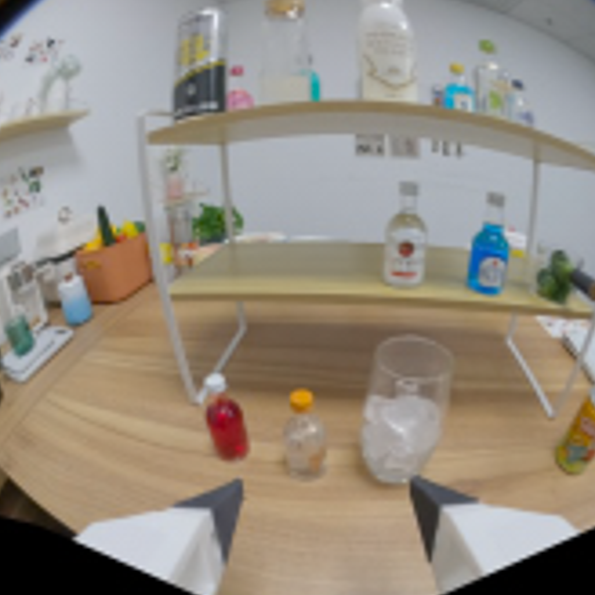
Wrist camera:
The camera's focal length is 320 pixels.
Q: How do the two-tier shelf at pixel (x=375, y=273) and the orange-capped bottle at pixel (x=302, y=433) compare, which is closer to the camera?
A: orange-capped bottle
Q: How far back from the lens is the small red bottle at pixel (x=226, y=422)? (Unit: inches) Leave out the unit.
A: 10.9
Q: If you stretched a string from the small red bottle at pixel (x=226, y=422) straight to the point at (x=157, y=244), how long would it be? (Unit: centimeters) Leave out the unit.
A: 18.6
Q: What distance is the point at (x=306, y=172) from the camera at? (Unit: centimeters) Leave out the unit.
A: 195.8
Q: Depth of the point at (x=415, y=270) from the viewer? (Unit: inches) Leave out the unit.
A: 10.9
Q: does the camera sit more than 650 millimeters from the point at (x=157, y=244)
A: no
